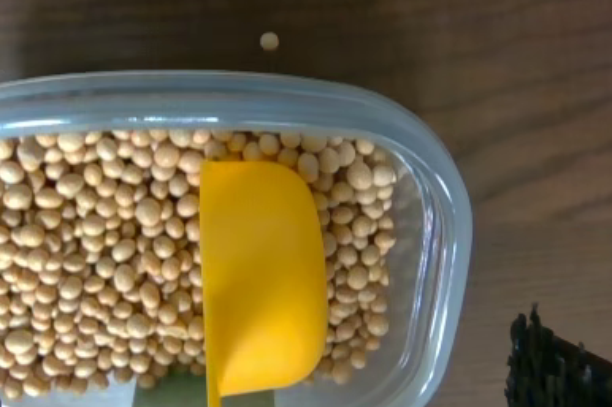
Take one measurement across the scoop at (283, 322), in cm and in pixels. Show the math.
True span ~ 3.3 cm
Endpoints: (205, 326), (327, 320)
Apparent span = sqrt((327 - 205)**2 + (326 - 320)**2) = 122 px
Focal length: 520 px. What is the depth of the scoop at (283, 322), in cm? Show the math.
Depth = focal length * true span / apparent span = 520 * 3.3 / 122 = 14.1 cm
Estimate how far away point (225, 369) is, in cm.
13.2
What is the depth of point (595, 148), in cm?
19.8
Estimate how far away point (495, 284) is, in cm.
22.5
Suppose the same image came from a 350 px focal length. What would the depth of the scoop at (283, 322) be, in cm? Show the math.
Depth = focal length * true span / apparent span = 350 * 3.3 / 122 = 9.5 cm
